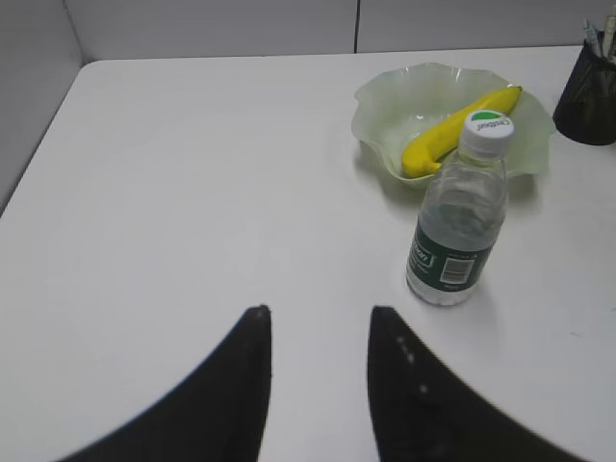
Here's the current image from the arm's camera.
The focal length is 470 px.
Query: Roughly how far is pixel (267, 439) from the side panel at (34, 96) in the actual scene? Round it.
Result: Roughly 46 cm.
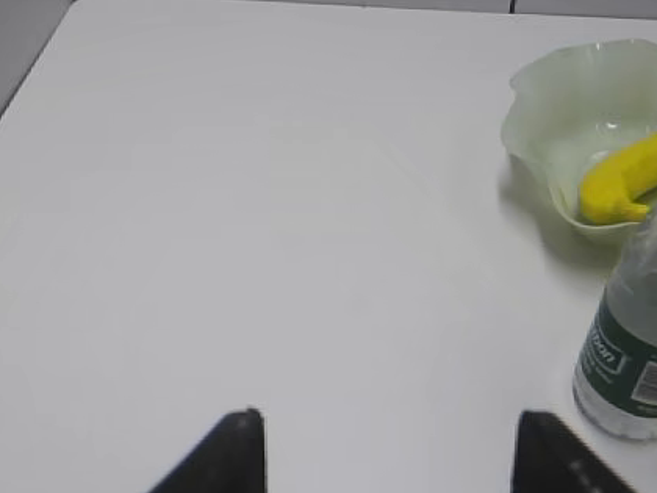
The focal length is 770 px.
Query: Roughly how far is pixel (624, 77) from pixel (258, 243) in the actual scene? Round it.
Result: Roughly 29 cm.
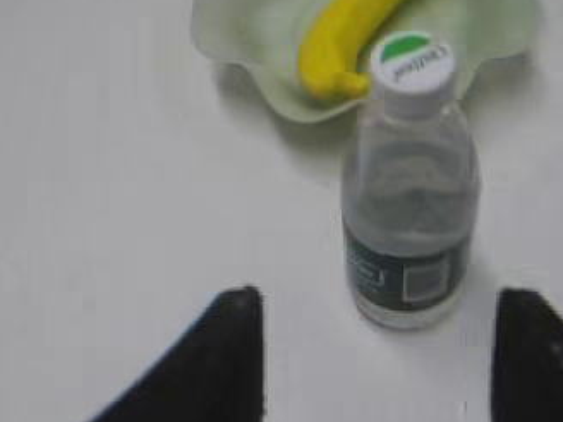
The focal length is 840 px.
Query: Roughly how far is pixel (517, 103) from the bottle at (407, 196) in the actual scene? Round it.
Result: Roughly 19 cm.
